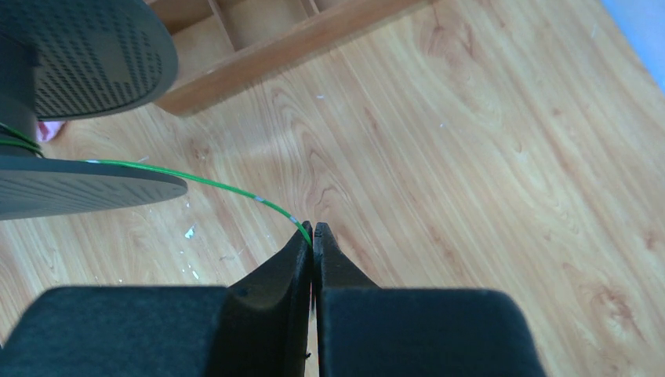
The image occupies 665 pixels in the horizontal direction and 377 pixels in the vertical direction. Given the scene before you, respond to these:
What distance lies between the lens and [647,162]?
1.064ft

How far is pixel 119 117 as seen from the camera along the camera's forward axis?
1.168ft

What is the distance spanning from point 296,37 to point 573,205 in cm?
31.1

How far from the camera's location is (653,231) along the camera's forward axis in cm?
31.9

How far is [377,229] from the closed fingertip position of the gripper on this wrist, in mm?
193

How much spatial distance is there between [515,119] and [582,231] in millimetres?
125

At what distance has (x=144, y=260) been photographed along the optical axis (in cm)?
34.2

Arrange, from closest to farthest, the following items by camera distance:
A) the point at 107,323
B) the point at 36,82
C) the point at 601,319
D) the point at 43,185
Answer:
1. the point at 107,323
2. the point at 43,185
3. the point at 36,82
4. the point at 601,319

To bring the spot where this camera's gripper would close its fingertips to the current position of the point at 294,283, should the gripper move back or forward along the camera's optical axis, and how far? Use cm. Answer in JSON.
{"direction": "back", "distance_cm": 6.7}

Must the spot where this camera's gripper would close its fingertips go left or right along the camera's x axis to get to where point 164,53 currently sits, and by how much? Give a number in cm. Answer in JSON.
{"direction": "left", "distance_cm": 7.0}

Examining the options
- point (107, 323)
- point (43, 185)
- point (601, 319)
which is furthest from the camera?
point (601, 319)

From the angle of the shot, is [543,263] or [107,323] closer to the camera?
[107,323]

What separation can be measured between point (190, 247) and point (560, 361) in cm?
37.4

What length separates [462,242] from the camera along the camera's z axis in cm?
32.8

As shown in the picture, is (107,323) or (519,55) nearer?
(107,323)

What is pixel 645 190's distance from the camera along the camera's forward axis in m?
0.323

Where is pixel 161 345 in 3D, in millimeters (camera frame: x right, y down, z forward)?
(-15, 14, 30)

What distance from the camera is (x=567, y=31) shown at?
0.338 meters

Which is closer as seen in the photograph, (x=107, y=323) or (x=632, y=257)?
(x=107, y=323)

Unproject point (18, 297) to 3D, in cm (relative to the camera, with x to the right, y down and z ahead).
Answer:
(-32.2, 11.4, 34.6)

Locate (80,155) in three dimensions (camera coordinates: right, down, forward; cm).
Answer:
(-26.5, -3.3, 35.5)

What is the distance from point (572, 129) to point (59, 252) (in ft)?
1.760

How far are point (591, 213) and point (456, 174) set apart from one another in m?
0.134

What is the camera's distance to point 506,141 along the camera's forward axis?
0.333 metres

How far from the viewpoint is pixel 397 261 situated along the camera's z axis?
330mm

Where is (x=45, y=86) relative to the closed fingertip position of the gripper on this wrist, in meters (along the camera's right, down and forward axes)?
(-0.137, -0.070, 0.019)

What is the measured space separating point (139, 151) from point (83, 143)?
63mm
